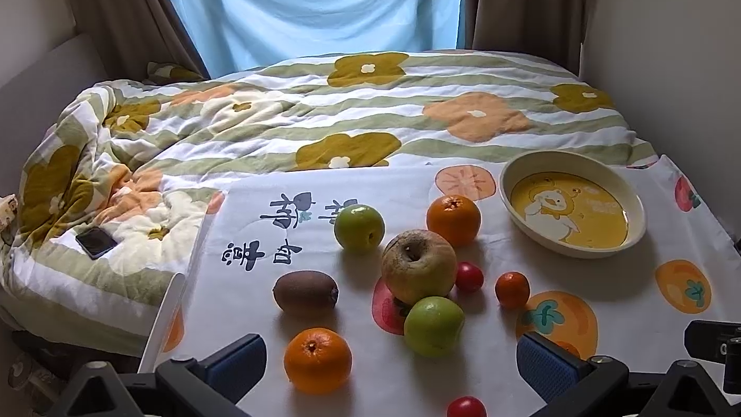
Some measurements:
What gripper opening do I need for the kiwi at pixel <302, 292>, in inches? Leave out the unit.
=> 1.7
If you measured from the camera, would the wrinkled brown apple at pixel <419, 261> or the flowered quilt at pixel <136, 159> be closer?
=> wrinkled brown apple
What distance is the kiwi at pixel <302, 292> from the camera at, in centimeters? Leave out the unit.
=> 36.7
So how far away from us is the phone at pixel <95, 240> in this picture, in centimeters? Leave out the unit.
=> 75.9
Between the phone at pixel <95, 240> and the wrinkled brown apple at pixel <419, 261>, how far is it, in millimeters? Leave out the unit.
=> 849
